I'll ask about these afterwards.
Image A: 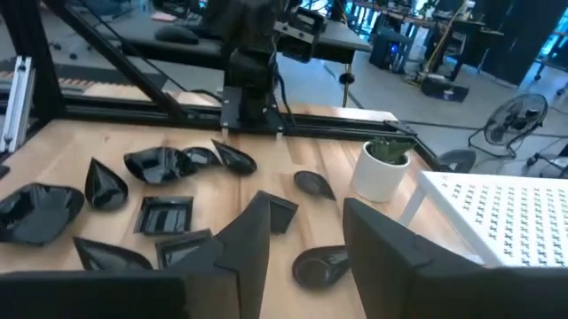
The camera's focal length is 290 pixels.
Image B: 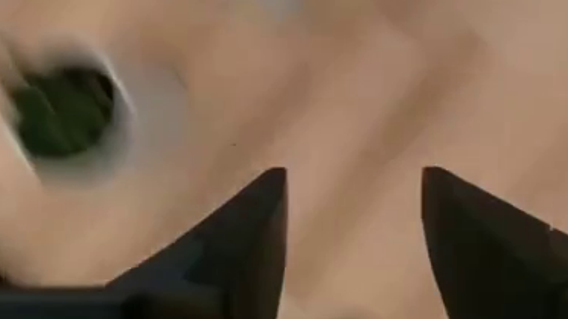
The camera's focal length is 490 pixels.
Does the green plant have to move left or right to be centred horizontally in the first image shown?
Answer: Left
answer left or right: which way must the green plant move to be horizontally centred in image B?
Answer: Right
